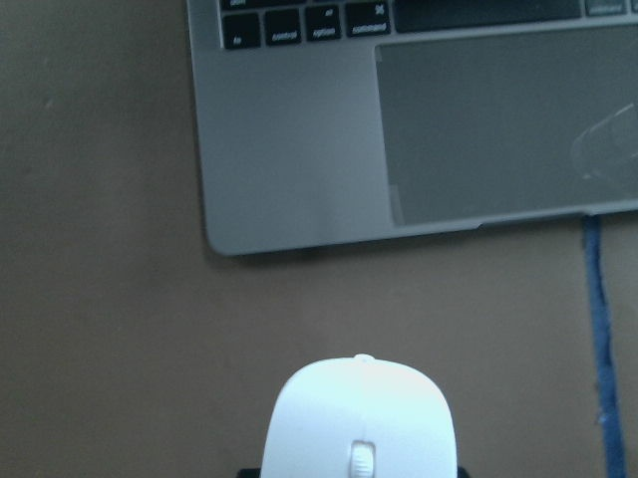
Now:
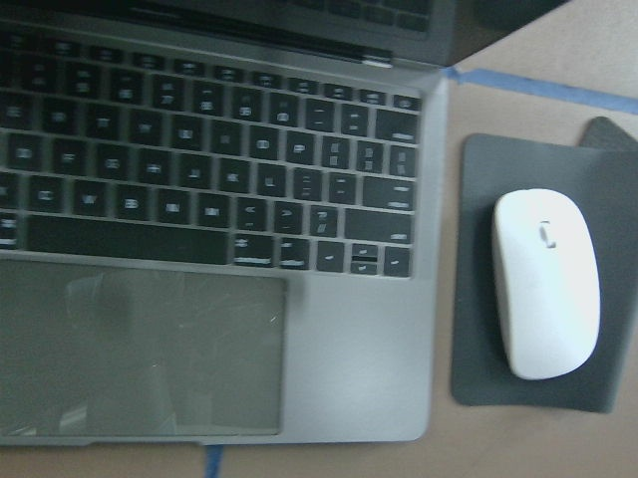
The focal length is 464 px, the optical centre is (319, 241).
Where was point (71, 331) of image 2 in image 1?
[451, 104]
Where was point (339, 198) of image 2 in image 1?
out of view
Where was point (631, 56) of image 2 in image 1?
out of view
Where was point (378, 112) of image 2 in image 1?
out of view
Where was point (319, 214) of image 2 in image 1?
out of view
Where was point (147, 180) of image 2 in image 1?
out of view
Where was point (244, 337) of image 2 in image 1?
[615, 89]
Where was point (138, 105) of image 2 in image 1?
out of view
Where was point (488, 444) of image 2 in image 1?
out of view
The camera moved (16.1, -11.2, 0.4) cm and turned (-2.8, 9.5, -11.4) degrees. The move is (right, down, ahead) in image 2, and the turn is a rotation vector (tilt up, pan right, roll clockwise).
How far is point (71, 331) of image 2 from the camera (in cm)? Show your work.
Match in image 1: (451, 104)
Lens distortion: small
Without the rotation = (451, 104) rotated by (2.8, -9.5, 11.4) degrees = (398, 105)
Parallax in x = 398 − 71 = 327 px
Pixels from centre = 398 − 319 = 79 px
Depth = (focal length × move right − pixels from centre × move ahead) / parallax = (464 × 16.1 − 79 × 0.4) / 327 = (7470.4 − 31.6) / 327 = 7438.8 / 327 = 22.7 cm
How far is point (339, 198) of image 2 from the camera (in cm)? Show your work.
Match in image 1: out of view, so can't triangulate
Depth by eye ≈ 25.2 cm
